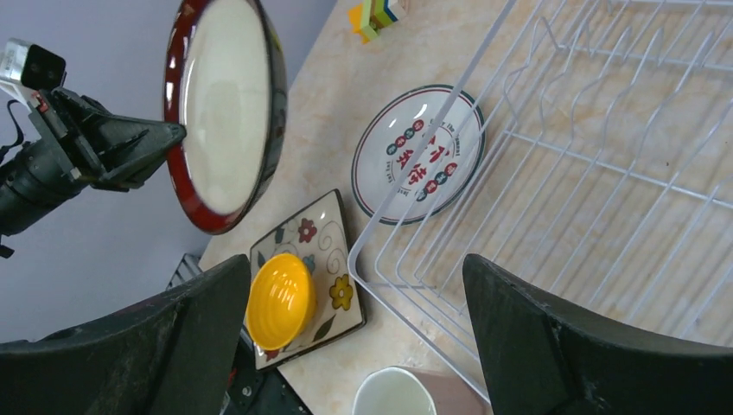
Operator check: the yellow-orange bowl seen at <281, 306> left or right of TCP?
left
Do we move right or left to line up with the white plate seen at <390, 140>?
right
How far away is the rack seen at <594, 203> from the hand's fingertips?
roughly 0.303 meters
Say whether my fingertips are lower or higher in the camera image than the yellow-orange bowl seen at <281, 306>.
higher
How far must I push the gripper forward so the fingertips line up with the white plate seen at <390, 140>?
roughly 0.354 meters
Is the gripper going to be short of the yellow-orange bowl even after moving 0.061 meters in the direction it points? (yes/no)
yes
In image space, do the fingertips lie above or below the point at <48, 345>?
above
